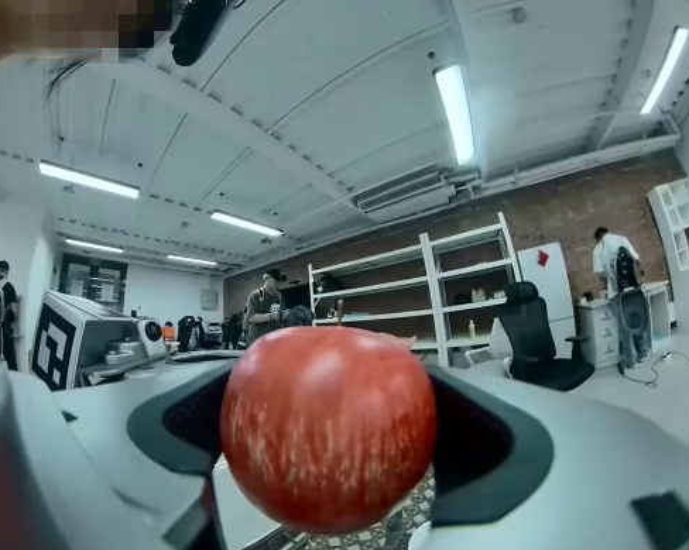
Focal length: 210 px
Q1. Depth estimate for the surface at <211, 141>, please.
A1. 144.2cm

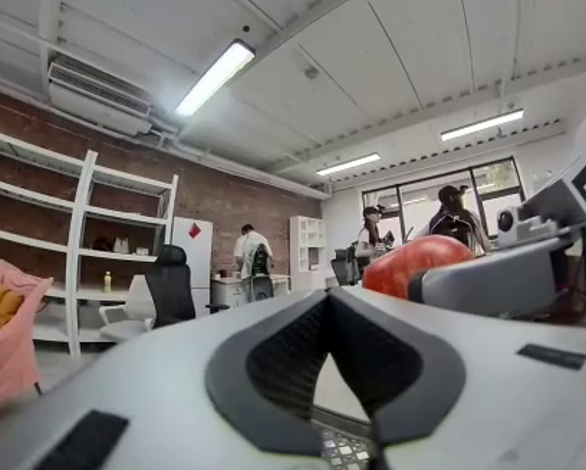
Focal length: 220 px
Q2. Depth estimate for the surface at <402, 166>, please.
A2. 354.1cm

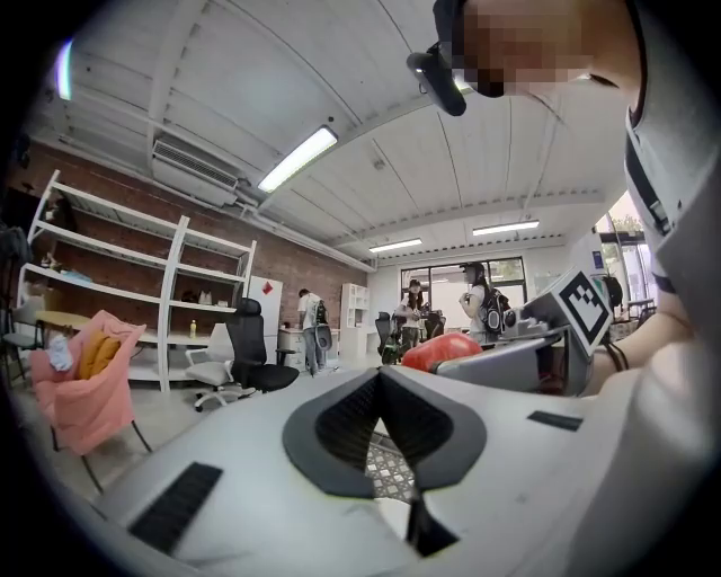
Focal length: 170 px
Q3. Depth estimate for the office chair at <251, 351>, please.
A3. 129.5cm

